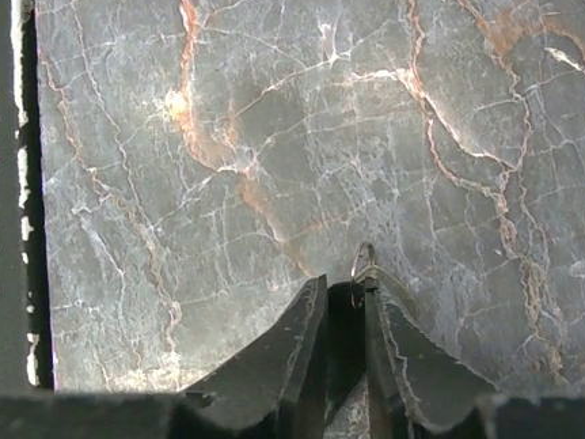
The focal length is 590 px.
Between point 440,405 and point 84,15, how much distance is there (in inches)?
6.21

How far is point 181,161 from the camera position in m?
0.17

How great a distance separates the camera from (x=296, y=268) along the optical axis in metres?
0.16

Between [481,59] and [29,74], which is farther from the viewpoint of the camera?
[29,74]

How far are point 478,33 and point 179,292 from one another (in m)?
0.11

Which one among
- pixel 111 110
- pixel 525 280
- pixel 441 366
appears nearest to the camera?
pixel 441 366

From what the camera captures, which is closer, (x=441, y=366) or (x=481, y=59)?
(x=441, y=366)

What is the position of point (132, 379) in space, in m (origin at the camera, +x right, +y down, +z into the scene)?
(-0.045, 0.046, 0.172)

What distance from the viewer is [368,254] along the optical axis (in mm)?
158

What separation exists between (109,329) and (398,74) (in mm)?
109

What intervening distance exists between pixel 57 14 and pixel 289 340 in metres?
0.13

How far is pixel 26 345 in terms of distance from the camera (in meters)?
0.18

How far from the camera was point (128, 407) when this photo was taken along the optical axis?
34 millimetres

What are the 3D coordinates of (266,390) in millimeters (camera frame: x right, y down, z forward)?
(-3, 23, 80)

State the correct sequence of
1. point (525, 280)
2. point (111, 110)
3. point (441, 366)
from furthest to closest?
point (111, 110) > point (525, 280) > point (441, 366)

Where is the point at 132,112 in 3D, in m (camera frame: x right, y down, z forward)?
(-0.046, -0.031, 0.175)

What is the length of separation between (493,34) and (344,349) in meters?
0.09

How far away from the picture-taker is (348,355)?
15.7cm

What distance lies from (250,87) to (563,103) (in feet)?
0.28

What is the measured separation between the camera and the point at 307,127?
163 mm

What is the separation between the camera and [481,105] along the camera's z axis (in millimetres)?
153

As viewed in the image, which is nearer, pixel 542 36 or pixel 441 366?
pixel 441 366

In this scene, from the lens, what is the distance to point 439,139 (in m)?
0.15
